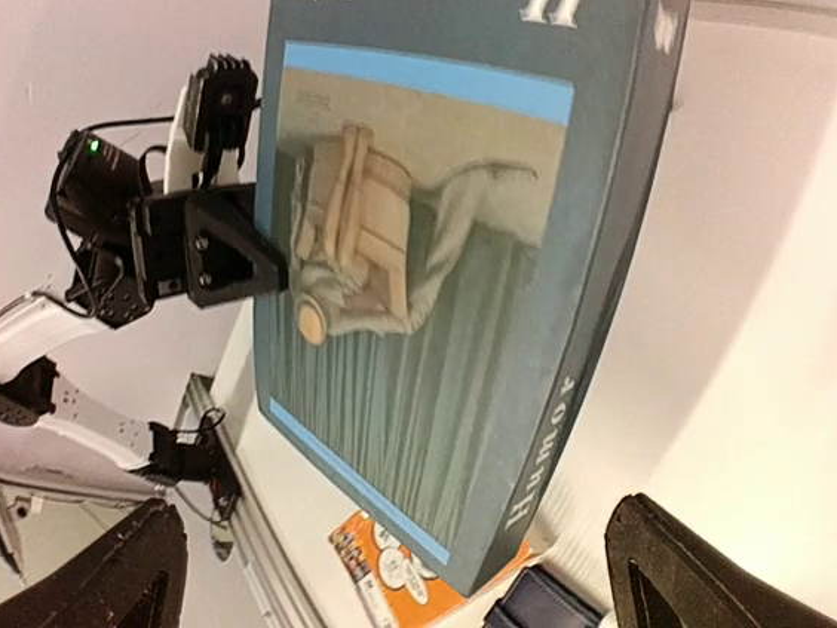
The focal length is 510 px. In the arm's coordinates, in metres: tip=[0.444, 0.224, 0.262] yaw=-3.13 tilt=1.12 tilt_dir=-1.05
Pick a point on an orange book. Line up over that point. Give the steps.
Orange book: at (402, 594)
Going straight down, the gripper lands at: (709, 479)
Error right in the picture ≈ -0.259 m
Error up in the picture ≈ -0.081 m
Picture right, in the arm's axes = (cos(yaw), sin(yaw)) = (cos(-3.13), sin(-3.13)) = (-1.000, -0.012)
Picture up, in the arm's axes = (-sin(yaw), cos(yaw)) = (0.012, -1.000)
Move = error right × picture right + error up × picture up = -0.259 × (-1.000, -0.012) + (-0.081) × (0.012, -1.000) = (0.258, 0.084) m
Target = tip + move = (0.444, 0.224) + (0.258, 0.084) = (0.702, 0.308) m
Length of the move = √(0.258² + 0.084²) = 0.271 m
Lined up already (within 0.02 m)? 0.271 ≥ 0.02, so no
